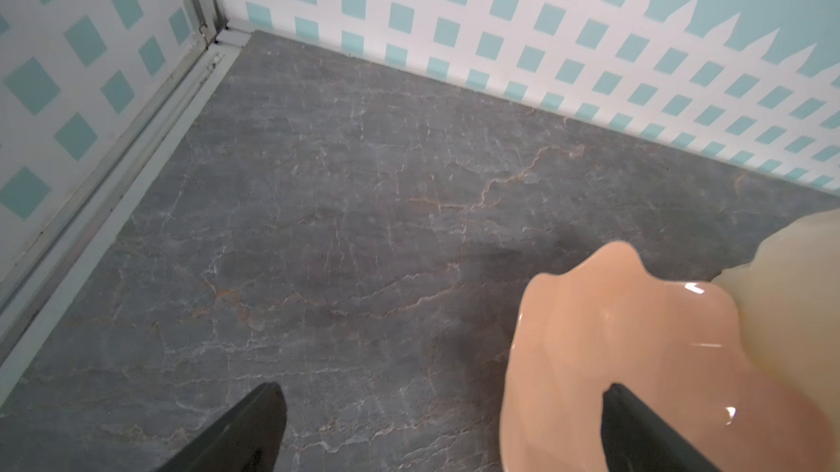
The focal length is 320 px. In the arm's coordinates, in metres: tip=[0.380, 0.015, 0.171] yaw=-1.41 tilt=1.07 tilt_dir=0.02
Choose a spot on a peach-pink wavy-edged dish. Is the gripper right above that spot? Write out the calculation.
Peach-pink wavy-edged dish: pixel (610, 325)
Going straight down, the gripper lands at: (379, 430)
Gap right in the image: about 0.190 m
Gap up in the image: about 0.073 m
Image right, in the arm's axes = (cos(yaw), sin(yaw)) = (cos(-1.41), sin(-1.41)) = (0.160, -0.987)
Image up, in the arm's axes = (-sin(yaw), cos(yaw)) = (0.987, 0.160)
Move = gap right * image right + gap up * image up = 0.190 * (0.160, -0.987) + 0.073 * (0.987, 0.160) = (0.102, -0.176) m
Target = tip + move = (0.380, 0.015) + (0.102, -0.176) = (0.482, -0.161) m
Length of the move = sqrt(0.102^2 + (-0.176)^2) = 0.203 m
Lined up (within 0.02 m)? 0.203 >= 0.02, so no
